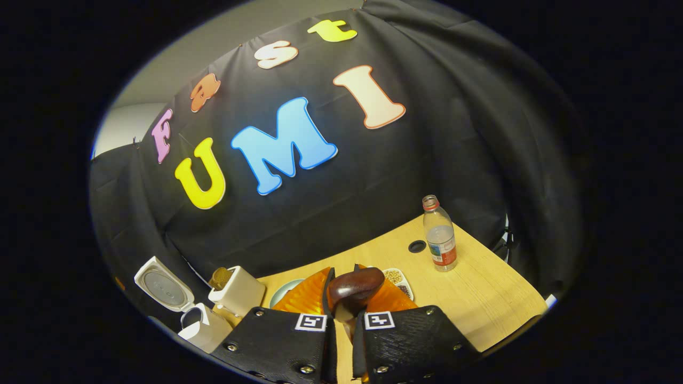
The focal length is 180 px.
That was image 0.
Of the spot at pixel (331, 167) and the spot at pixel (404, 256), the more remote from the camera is the spot at pixel (331, 167).
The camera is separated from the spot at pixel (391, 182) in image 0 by 24.2 inches.
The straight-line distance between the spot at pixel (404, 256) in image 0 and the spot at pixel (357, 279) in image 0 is 17.6 inches.
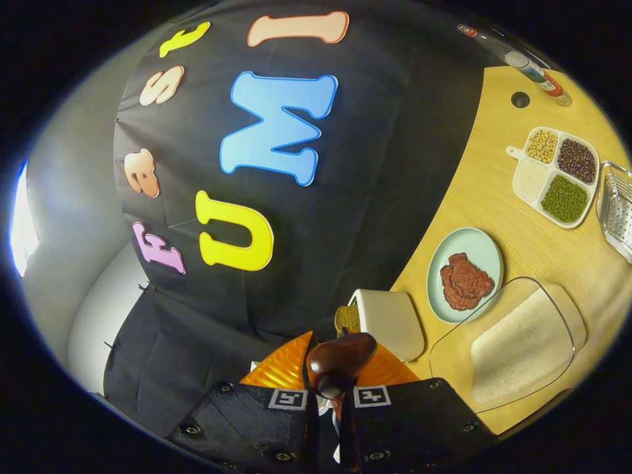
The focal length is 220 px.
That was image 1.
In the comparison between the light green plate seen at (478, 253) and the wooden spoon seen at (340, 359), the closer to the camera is the wooden spoon.
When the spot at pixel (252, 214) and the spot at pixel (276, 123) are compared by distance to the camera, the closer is the spot at pixel (276, 123).
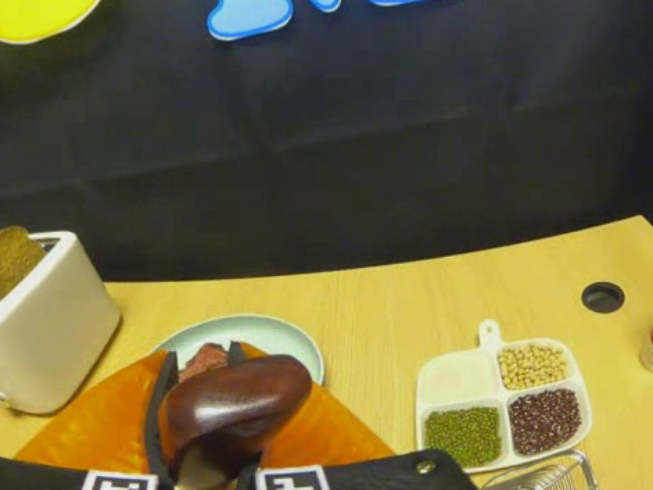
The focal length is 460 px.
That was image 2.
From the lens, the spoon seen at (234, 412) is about 3.5 inches away.
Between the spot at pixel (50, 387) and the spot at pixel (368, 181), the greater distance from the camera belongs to the spot at pixel (368, 181).
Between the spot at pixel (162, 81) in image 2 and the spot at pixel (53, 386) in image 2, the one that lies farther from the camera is the spot at pixel (162, 81) in image 2.
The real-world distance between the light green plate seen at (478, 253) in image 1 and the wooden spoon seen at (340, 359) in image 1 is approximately 15.8 inches.
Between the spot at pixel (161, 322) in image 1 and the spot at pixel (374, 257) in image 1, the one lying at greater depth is the spot at pixel (161, 322) in image 1.
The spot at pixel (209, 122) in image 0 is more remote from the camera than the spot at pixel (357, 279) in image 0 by 17.8 inches.
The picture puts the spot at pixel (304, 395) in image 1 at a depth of 2.4 inches.
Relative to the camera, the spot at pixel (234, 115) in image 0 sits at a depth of 21.5 inches.
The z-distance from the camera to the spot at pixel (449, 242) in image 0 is 11.5 inches.
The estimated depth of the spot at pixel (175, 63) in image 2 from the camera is 20.3 inches.
